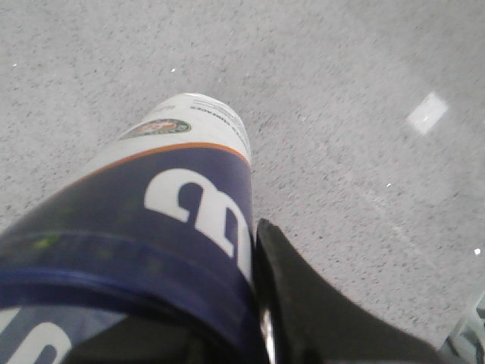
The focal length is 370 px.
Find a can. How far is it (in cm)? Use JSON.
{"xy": [144, 235], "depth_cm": 7.9}
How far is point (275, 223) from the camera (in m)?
0.332
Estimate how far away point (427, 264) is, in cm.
34.9
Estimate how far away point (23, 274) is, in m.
0.070
